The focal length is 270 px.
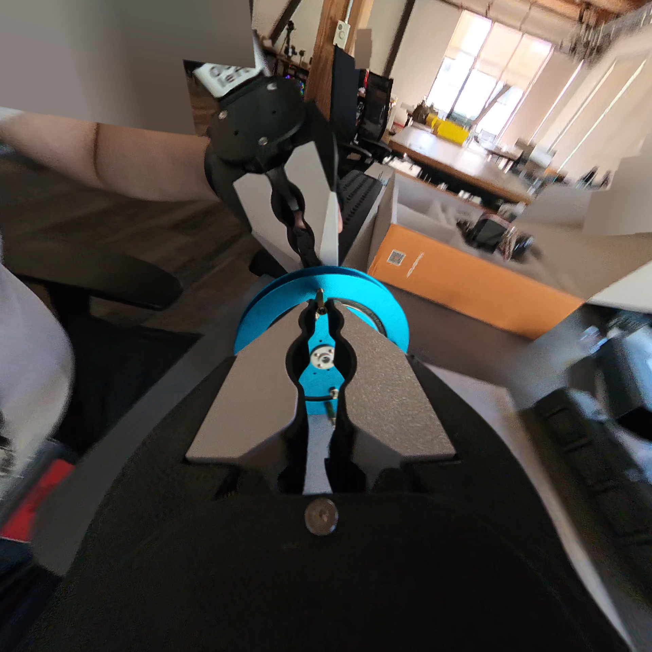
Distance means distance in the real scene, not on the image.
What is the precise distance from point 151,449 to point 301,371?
0.175 ft

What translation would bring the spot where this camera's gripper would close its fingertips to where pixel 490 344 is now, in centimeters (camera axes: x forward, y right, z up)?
(23.0, 23.2, -3.9)

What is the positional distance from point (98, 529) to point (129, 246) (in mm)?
1685

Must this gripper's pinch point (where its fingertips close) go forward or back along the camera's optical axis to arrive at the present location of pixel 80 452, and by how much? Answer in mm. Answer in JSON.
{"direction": "forward", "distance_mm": 124}

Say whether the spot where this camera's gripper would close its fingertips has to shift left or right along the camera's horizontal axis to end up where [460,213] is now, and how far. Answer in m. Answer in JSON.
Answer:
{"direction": "right", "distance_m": 0.289}

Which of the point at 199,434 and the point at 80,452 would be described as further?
the point at 80,452

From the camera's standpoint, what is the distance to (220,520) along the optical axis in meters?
0.050

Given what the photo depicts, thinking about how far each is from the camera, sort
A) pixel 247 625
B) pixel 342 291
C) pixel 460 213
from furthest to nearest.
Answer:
pixel 460 213, pixel 342 291, pixel 247 625

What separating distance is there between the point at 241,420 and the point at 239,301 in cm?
23.9

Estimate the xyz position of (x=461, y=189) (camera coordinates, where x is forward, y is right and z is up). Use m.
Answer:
(1.341, 0.663, 0.668)

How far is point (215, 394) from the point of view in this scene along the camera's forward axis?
0.081 m

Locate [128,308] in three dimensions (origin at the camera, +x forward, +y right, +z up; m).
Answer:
(1.106, -0.798, 0.069)

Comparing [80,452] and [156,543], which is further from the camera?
[80,452]

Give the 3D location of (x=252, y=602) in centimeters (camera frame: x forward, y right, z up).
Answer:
(4.1, -1.1, -4.1)

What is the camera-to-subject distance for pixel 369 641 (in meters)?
0.037

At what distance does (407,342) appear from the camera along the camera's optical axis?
0.618 ft

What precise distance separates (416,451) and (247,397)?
0.156 feet

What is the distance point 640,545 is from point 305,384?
285 millimetres

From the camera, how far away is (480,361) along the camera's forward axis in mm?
346

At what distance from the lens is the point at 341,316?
0.117 metres

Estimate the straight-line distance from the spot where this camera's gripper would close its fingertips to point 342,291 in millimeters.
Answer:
17

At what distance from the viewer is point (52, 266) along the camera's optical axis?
0.368 m

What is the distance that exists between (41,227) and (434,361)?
182.8 centimetres

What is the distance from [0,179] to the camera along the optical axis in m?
1.439

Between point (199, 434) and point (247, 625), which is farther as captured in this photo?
point (199, 434)

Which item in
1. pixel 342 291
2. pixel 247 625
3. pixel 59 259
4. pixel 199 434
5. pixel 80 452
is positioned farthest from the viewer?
pixel 59 259

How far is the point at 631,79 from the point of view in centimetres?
492.5
